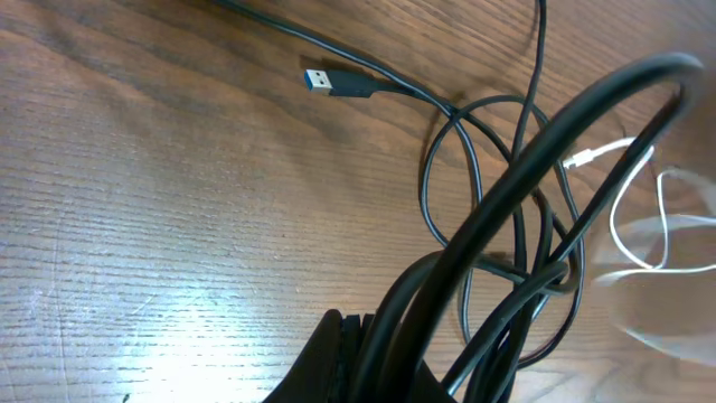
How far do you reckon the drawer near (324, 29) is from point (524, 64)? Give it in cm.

no drawer in this image

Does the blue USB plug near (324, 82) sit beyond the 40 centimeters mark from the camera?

no

